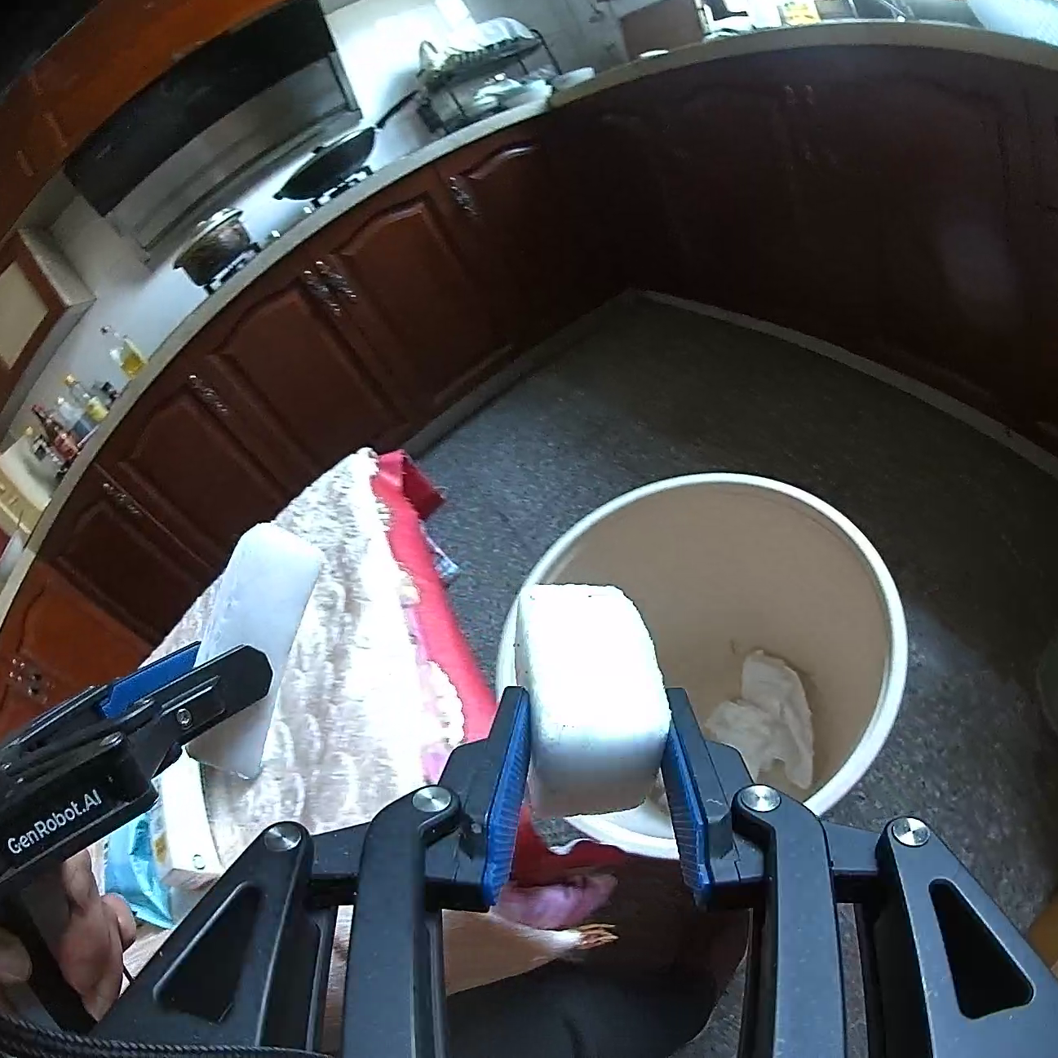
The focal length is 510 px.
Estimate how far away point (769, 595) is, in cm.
44.3
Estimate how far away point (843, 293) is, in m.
0.854
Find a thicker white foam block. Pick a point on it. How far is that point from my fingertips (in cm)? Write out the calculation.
Where the fingertips would meet: pixel (589, 716), depth ≈ 12.9 cm
Thicker white foam block: pixel (587, 661), depth ≈ 12.2 cm
Ahead = object depth − fingertip depth = 12.2 − 12.9 = -0.7 cm
Right of the fingertips ≈ 0.0 cm
Down from the fingertips ≈ -1.6 cm
Total distance = √(ahead² + right² + down²) = √((-0.7)² + 0.0² + (-1.6)²) = 1.7 cm
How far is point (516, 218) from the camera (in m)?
1.172
